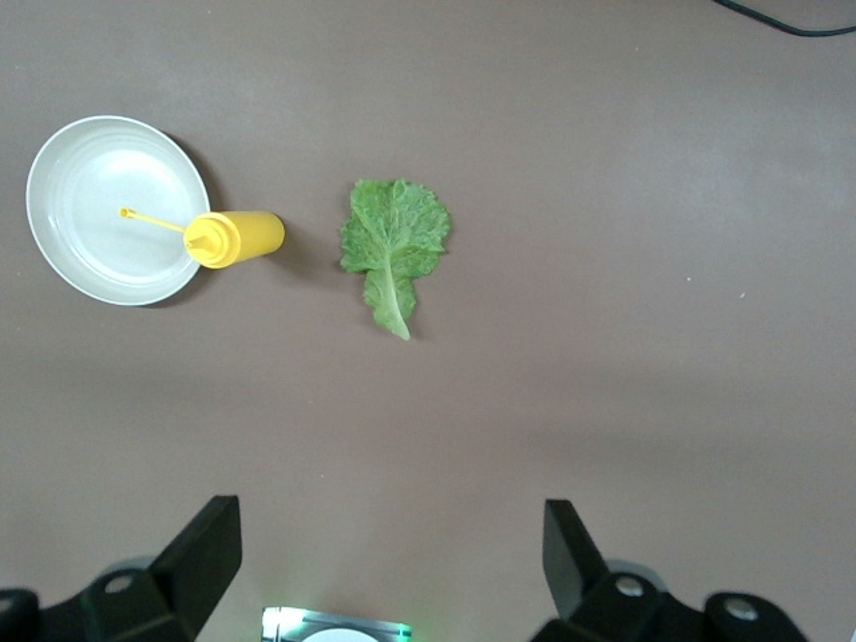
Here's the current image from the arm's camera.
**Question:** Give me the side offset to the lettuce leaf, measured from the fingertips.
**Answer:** Left by 2.3 centimetres.

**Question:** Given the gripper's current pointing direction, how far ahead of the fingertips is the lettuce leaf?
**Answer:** 41.4 centimetres.

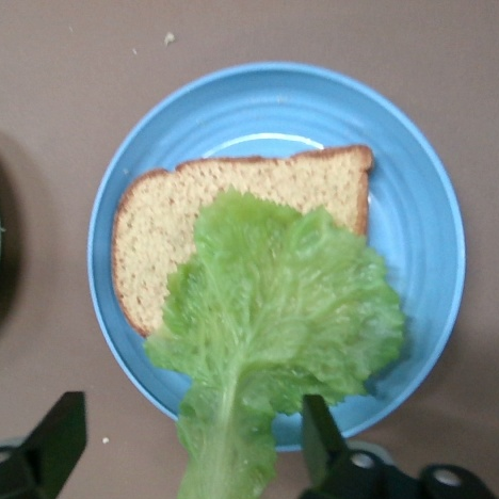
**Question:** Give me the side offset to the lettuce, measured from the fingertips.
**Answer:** Right by 3.8 centimetres.

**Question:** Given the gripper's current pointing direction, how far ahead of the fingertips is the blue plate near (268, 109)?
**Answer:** 7.4 centimetres.

